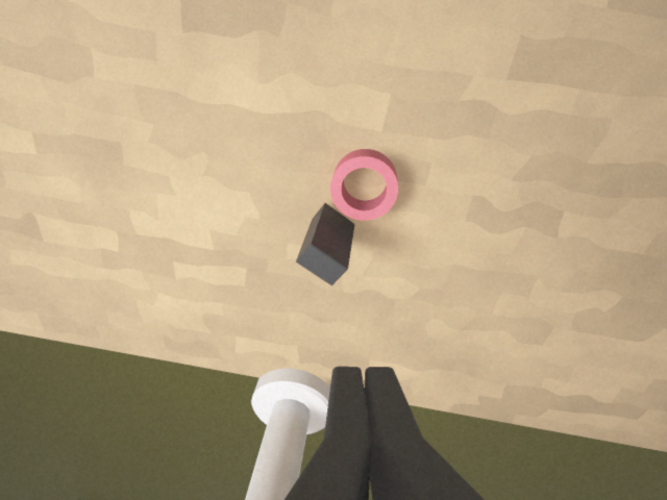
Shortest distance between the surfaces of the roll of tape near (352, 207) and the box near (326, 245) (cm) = 0.9
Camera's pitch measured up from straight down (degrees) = 32
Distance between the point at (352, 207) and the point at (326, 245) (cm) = 4.1
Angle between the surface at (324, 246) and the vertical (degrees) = 1
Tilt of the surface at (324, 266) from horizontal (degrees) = 0
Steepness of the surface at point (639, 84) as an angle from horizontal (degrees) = 0
